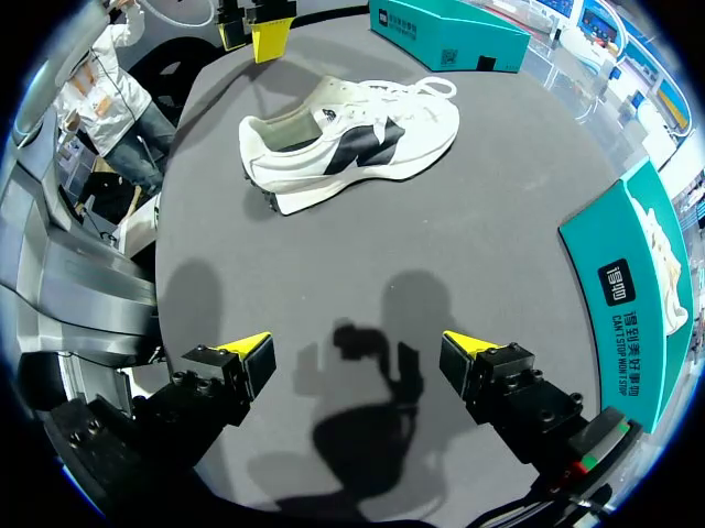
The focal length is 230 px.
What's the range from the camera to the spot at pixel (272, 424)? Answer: 20.8cm
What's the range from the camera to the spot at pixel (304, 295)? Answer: 25.4cm
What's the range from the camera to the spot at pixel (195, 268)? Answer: 27.8cm
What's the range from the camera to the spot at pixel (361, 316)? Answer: 24.2cm
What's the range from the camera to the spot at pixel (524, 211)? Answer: 26.0cm
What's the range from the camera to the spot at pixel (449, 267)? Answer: 24.9cm
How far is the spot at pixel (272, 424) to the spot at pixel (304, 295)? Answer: 16.7cm
